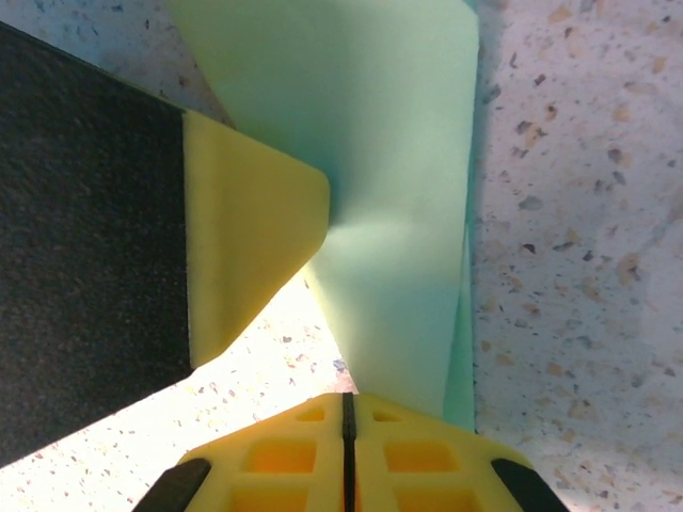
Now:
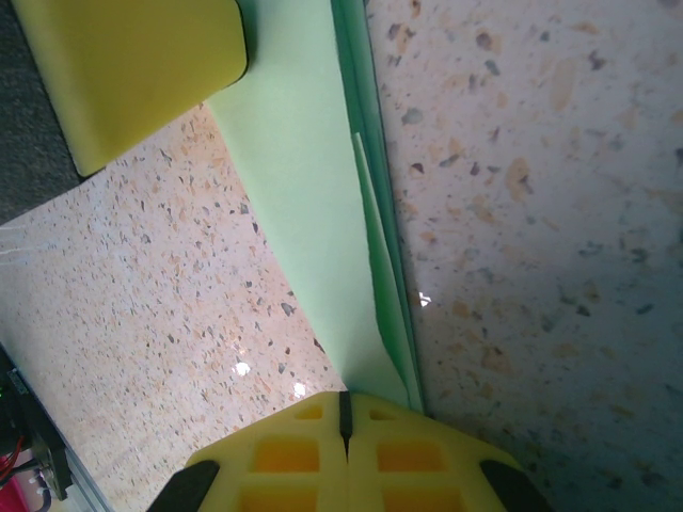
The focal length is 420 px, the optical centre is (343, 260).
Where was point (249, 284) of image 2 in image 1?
[287, 339]
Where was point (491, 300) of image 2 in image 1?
[586, 362]
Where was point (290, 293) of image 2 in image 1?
[348, 351]
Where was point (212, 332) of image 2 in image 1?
[217, 388]
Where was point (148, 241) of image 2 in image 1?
hidden
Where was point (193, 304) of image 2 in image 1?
hidden
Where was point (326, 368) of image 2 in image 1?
hidden
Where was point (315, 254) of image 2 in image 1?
[392, 315]
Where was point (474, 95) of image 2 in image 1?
[598, 196]
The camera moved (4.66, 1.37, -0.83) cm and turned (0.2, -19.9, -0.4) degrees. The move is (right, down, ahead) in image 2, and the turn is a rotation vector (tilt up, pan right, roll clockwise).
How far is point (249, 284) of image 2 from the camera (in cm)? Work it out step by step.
Match in image 1: (287, 339)
Lens distortion: small
Corrected for the turn = (287, 339) rotated by (-0.2, 19.9, 0.4) degrees = (434, 342)
Disparity in x = 434 - 249 = 185 px
Pixels from centre = 434 - 343 = 91 px
Depth = (focal length * move right - pixels from centre * move ahead) / disparity = (420 * 4.66 - 91 * (-0.83)) / 185 = (1957.2 - (-75.53)) / 185 = 2032.73 / 185 = 11.0 cm
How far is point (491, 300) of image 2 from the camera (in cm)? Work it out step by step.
Match in image 1: (586, 362)
Lens distortion: small
Corrected for the turn = (586, 362) rotated by (-0.2, 19.9, 0.4) degrees = (842, 402)
Disparity in x = 842 - 491 = 351 px
Pixels from centre = 842 - 343 = 499 px
Depth = (focal length * move right - pixels from centre * move ahead) / disparity = (420 * 4.66 - 499 * (-0.83)) / 351 = (1957.2 - (-414.17)) / 351 = 2371.37 / 351 = 6.8 cm
